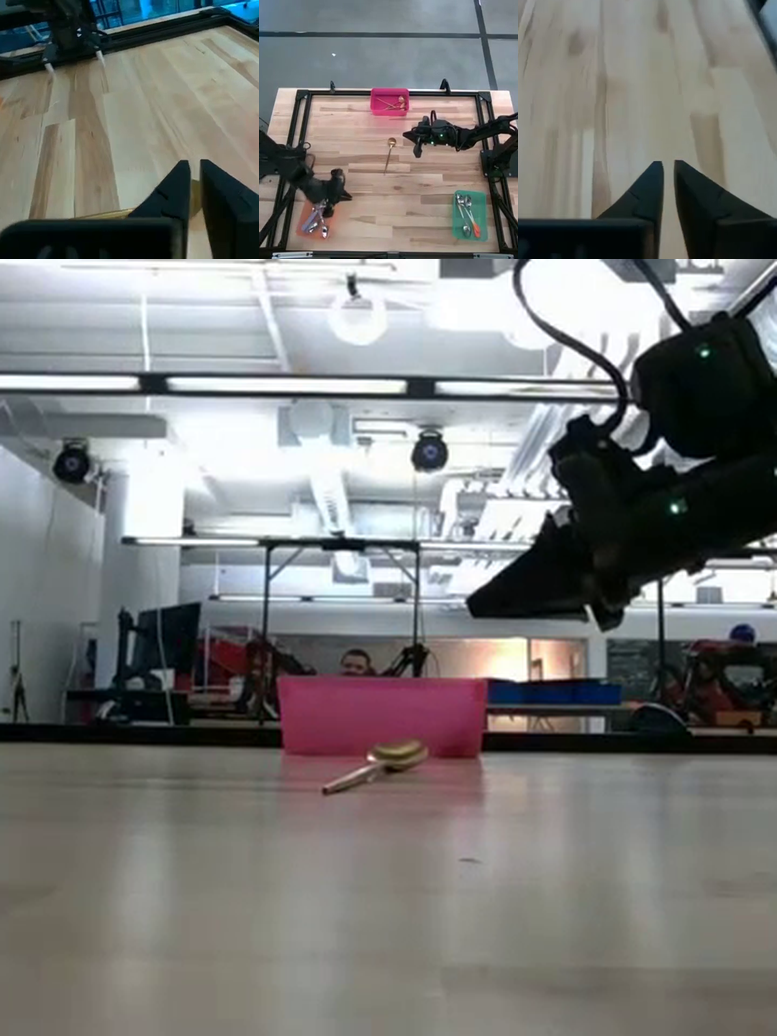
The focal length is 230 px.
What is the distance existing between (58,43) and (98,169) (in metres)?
0.361

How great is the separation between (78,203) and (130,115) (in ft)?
0.470

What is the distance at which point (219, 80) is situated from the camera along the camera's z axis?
35.3 cm

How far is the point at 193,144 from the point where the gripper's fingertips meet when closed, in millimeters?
165

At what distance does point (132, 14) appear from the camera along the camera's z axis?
311.1 cm

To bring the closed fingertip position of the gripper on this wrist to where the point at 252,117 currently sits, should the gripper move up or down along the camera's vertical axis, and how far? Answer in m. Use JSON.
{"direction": "up", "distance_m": 0.034}

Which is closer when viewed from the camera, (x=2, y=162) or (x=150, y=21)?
(x=2, y=162)

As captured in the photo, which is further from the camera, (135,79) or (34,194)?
(135,79)

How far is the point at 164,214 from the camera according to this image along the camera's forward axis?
5.9 cm

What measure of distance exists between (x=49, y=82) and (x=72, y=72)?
4.8 centimetres

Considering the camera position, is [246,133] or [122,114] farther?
[122,114]

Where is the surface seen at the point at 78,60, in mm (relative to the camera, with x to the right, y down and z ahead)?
(-106, -150, 532)

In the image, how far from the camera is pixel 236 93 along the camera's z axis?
0.318 meters

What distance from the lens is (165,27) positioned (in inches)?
22.00

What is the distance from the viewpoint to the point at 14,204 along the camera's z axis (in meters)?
0.266

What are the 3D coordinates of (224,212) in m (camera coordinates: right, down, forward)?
(0.027, 0.024, 0.064)

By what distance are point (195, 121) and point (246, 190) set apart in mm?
233

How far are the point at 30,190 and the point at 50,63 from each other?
32.2 cm

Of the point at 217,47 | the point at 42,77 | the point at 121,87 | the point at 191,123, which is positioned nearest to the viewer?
the point at 191,123

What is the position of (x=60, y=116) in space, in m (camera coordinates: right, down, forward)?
(-0.103, -0.020, 0.381)

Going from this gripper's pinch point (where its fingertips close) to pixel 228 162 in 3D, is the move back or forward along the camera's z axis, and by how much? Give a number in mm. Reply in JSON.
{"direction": "forward", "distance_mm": 126}

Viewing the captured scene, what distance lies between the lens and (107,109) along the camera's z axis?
1.196 ft

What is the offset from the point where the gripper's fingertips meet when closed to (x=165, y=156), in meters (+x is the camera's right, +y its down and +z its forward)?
(0.011, 0.012, 0.156)

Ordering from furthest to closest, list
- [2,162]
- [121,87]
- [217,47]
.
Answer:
[217,47] > [121,87] > [2,162]

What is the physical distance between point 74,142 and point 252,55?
335mm

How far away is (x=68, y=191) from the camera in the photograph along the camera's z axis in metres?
0.261

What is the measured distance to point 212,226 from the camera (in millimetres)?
76
